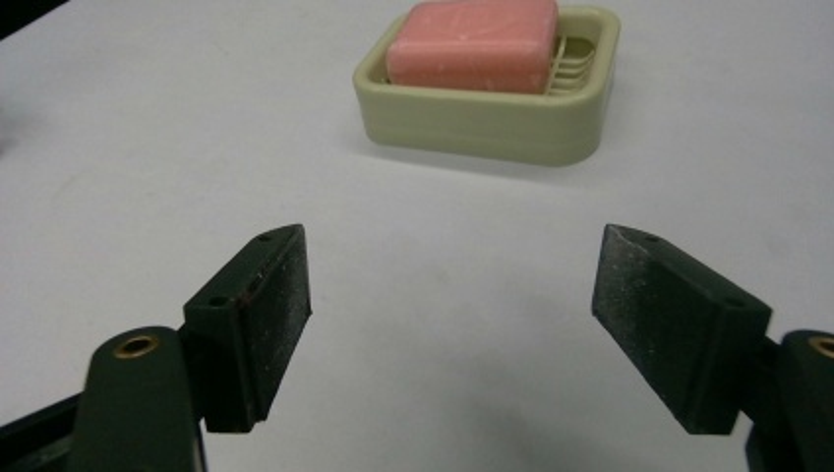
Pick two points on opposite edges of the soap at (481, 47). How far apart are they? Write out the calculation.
True size ≈ 7.6 cm
Edges: (388, 47), (553, 47)
Apparent size = 553 − 388 = 165 px
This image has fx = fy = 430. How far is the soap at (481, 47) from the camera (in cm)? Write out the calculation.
Distance = focal length × true size / apparent size = 430 × 7.6 / 165 = 19.8 cm
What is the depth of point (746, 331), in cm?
6.7
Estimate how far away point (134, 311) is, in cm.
19.3
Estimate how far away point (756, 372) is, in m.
0.067
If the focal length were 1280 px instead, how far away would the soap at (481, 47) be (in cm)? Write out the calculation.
Distance = focal length × true size / apparent size = 1280 × 7.6 / 165 = 59.0 cm
